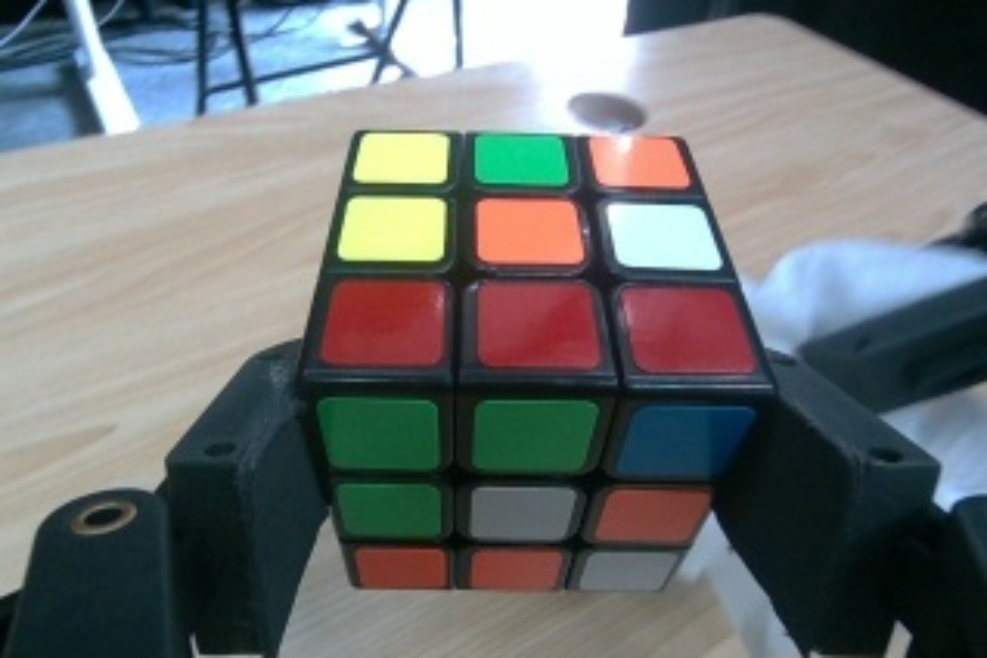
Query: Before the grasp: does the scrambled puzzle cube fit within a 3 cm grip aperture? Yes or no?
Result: No.
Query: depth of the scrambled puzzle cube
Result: Approx. 7.4 cm.
